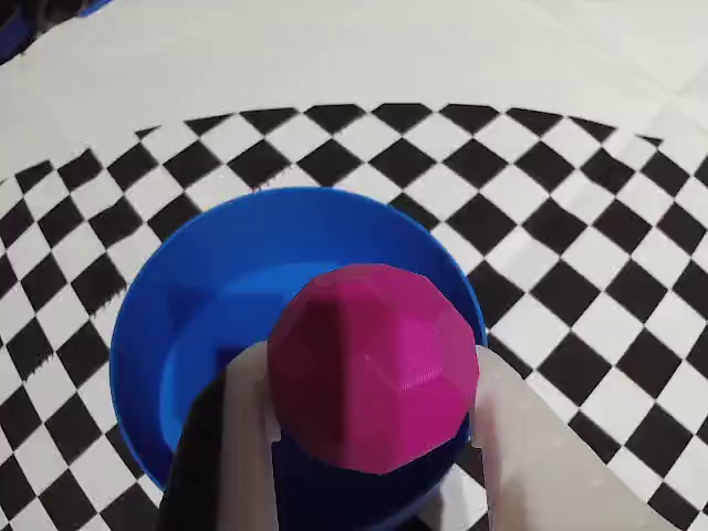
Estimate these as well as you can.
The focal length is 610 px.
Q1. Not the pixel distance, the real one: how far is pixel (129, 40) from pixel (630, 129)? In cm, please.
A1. 25.6

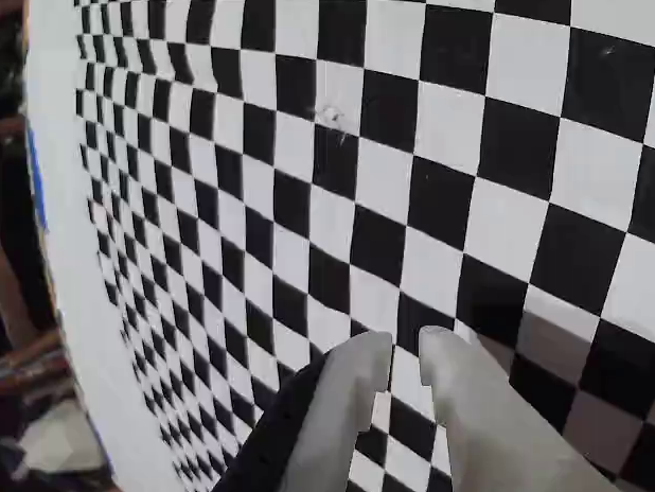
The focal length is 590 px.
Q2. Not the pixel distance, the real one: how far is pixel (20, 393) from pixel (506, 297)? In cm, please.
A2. 141.2

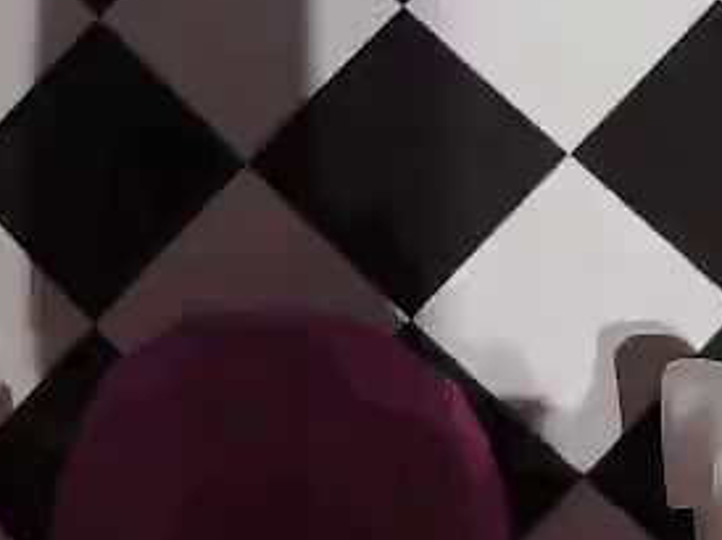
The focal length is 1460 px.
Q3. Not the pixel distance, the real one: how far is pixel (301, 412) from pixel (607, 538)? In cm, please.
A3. 3.7

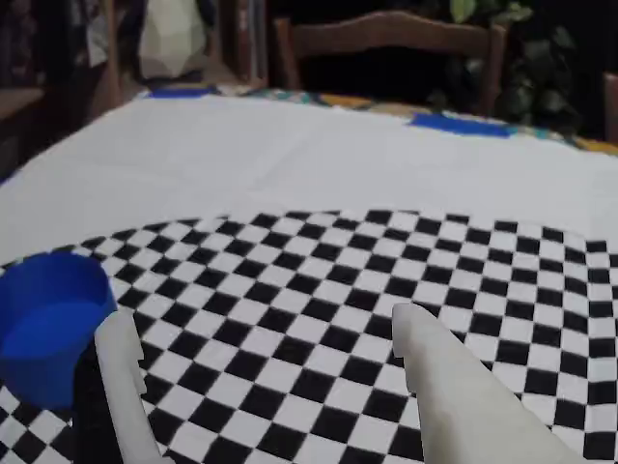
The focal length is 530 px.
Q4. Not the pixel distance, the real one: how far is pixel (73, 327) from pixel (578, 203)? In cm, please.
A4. 42.1

